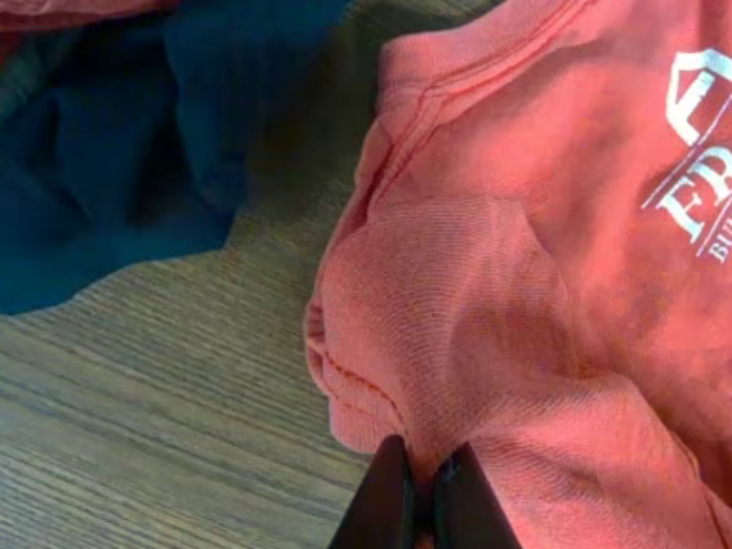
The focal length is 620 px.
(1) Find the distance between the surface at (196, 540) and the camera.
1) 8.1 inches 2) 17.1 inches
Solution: 1) 8.1 inches
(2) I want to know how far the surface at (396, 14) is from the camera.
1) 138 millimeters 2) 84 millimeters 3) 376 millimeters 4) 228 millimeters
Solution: 4) 228 millimeters
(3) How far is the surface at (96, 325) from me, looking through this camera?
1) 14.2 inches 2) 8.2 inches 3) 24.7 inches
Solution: 2) 8.2 inches
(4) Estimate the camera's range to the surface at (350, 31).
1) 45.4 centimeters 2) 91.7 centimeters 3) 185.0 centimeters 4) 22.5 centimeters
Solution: 4) 22.5 centimeters
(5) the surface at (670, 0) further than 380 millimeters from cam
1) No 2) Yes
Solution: 1) No
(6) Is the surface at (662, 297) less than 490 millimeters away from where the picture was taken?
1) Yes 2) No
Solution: 1) Yes
